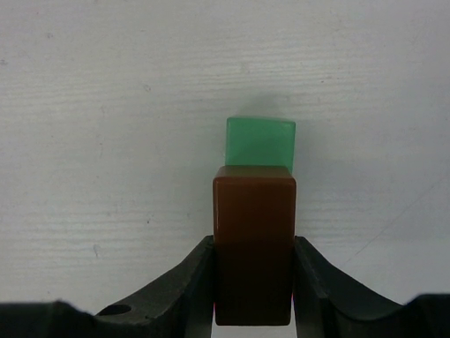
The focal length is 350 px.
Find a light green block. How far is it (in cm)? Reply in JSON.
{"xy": [257, 140], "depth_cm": 14.8}
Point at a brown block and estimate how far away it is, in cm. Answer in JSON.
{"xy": [253, 197], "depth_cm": 12.5}
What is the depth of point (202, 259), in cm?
11.3
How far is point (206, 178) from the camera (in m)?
0.180
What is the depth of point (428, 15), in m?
0.164
